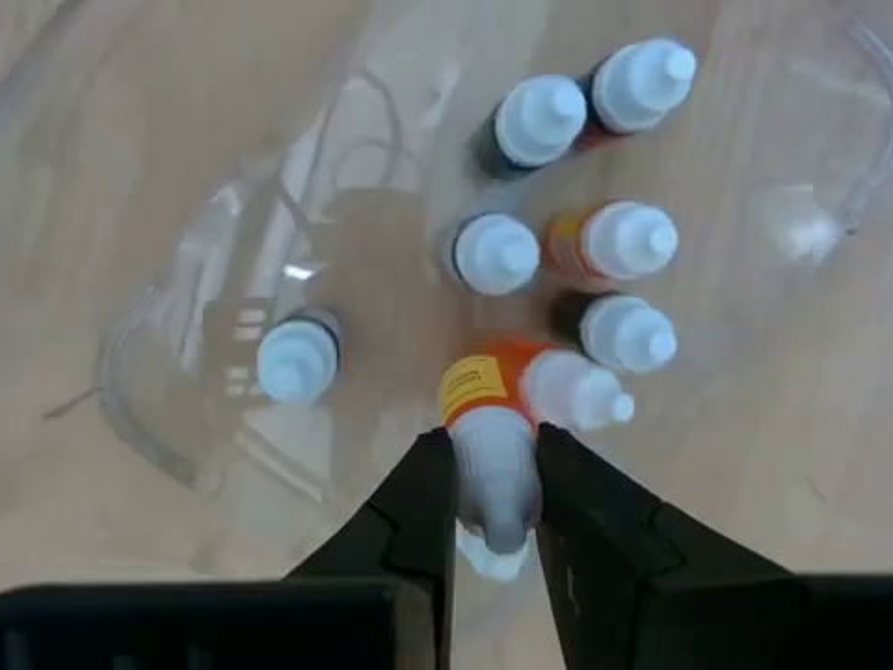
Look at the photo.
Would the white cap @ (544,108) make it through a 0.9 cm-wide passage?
No
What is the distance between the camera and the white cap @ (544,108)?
Roughly 12.2 cm
